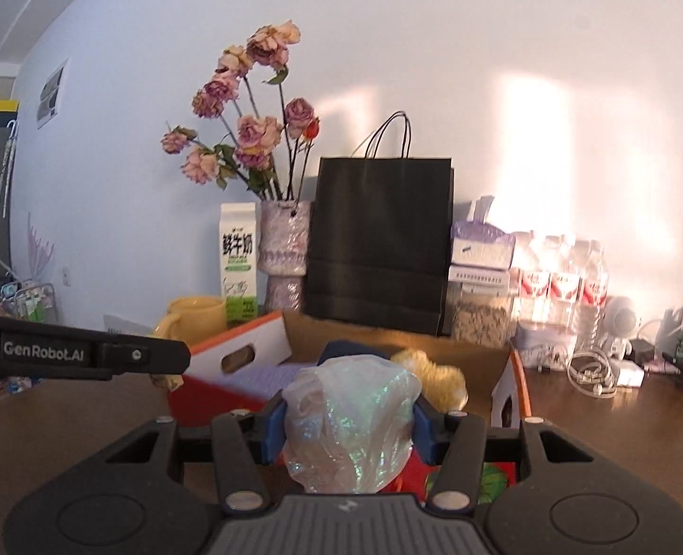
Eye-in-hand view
Of the spot at pixel (522, 343) and the spot at pixel (158, 150), the more remote from the camera is the spot at pixel (158, 150).
In the real scene, the spot at pixel (132, 135) and the spot at pixel (522, 343) are separated by 128.1 centimetres, point to point.
Seen from the camera, of the spot at pixel (583, 76) and the spot at pixel (132, 135) the further one is the spot at pixel (132, 135).
The spot at pixel (162, 205) sits 96.2 centimetres from the camera.
The distance between the camera and the spot at pixel (107, 142) comes out to 105.8 centimetres.
Measured from the camera, the spot at pixel (162, 158) is 94.4 centimetres away.
Measured in 3D, the distance from the spot at pixel (158, 150) to the spot at pixel (162, 158) is 4.1 centimetres.
